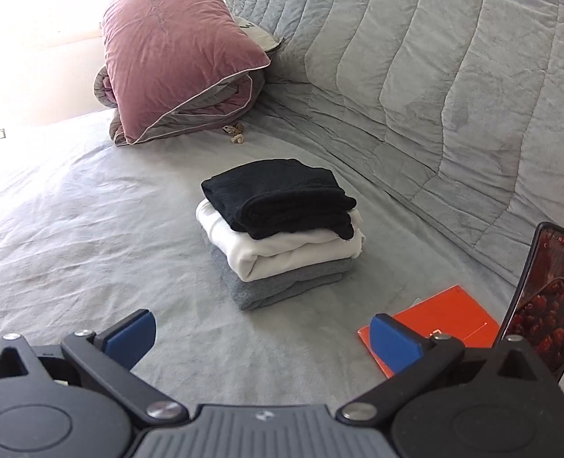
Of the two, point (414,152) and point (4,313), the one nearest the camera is point (4,313).
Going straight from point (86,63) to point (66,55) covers 179 millimetres.
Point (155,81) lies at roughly 694 millimetres from the camera.
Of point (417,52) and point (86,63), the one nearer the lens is point (417,52).
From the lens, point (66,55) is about 1831 millimetres away.
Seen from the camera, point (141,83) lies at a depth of 700 millimetres.
